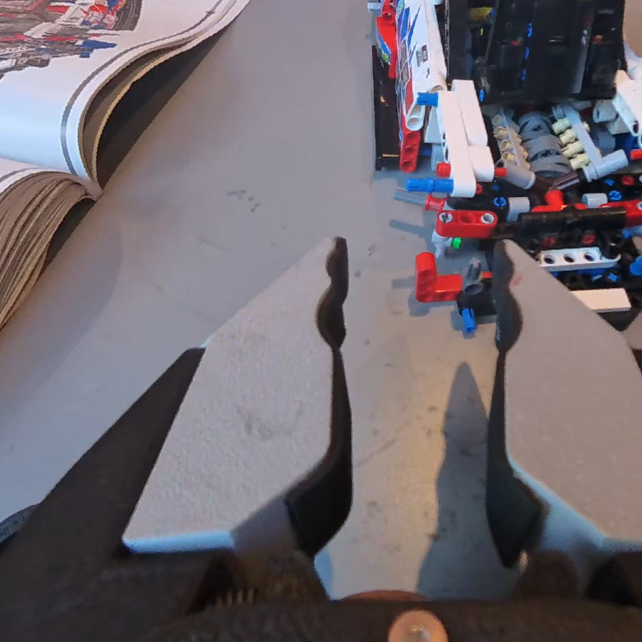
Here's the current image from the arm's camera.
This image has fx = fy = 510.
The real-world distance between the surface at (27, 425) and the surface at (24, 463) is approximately 13 millimeters.
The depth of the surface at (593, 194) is 181 millimeters.
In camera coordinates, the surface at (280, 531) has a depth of 70 millimeters.
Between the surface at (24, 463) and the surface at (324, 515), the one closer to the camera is the surface at (324, 515).
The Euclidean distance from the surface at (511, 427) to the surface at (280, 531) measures 36 millimeters.
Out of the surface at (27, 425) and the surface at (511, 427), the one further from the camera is the surface at (27, 425).
